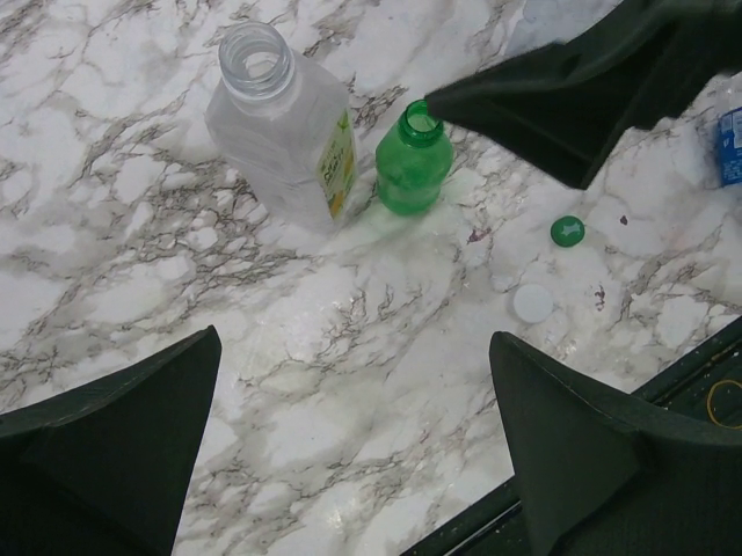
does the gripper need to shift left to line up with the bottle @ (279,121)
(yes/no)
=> Yes.
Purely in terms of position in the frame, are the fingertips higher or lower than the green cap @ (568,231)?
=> Lower.
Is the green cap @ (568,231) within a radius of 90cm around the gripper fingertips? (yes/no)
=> Yes.
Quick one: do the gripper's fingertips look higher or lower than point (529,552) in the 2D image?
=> Higher.
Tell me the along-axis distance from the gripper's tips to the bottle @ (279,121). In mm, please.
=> 160mm.
